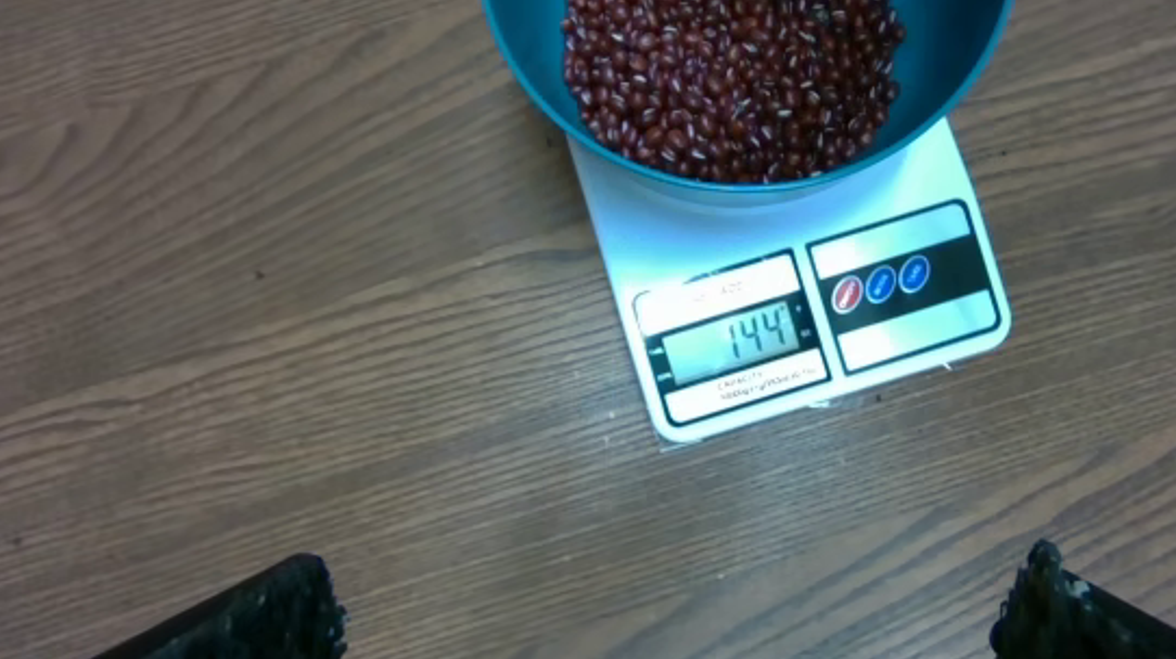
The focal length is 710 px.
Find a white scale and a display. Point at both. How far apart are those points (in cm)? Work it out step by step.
White scale: at (823, 293), depth ≈ 28.4 cm
Display: at (747, 337), depth ≈ 28.3 cm
Gap across the image ≈ 3.5 cm
Depth gap = 28.4 - 28.3 = 0.1 cm
Straight-line distance = √(gap across the image² + depth gap²) = √(3.5² + 0.1²) = 3.5 cm
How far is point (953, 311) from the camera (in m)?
0.284
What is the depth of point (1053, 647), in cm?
8.7
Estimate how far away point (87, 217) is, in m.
0.311
